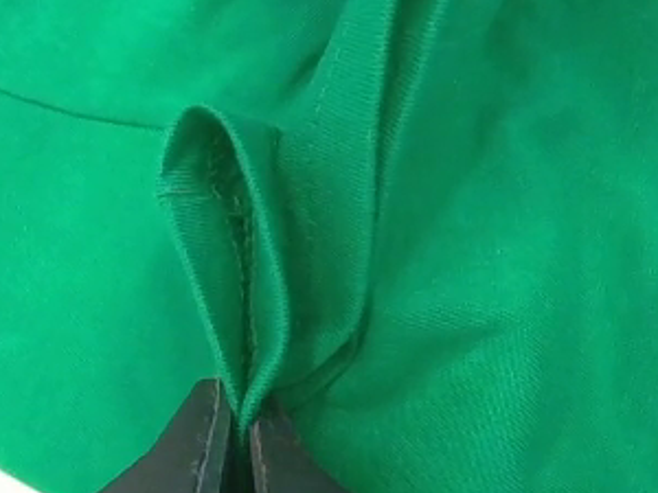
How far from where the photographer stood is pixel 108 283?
186 millimetres

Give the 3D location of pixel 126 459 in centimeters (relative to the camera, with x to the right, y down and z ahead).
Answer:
(-4.3, 4.5, 17.8)

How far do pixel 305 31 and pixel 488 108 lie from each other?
0.133 feet

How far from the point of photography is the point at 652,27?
167 mm

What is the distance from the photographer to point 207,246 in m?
0.145

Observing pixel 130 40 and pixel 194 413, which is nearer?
pixel 194 413

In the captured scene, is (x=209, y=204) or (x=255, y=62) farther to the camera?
(x=255, y=62)

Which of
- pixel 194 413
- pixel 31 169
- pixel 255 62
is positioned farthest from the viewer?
pixel 31 169

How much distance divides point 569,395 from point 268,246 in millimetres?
61

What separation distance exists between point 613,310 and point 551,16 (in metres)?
0.056

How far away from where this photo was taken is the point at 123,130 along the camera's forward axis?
0.191m

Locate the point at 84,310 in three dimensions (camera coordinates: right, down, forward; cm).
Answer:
(-5.5, 1.4, 18.8)

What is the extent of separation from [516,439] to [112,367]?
0.282ft

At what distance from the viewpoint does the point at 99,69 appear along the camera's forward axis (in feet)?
0.638

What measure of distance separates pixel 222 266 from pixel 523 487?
65 millimetres

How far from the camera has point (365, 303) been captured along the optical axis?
0.154 m

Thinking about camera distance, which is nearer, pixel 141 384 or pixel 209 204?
pixel 209 204

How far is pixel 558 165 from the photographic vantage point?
165mm

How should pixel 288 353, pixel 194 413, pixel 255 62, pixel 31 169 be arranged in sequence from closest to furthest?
pixel 194 413
pixel 288 353
pixel 255 62
pixel 31 169

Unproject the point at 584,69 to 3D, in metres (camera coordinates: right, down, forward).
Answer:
(0.047, -0.033, 0.168)

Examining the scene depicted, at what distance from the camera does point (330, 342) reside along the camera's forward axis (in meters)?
0.147

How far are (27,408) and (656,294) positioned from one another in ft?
0.438

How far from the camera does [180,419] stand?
12.1cm
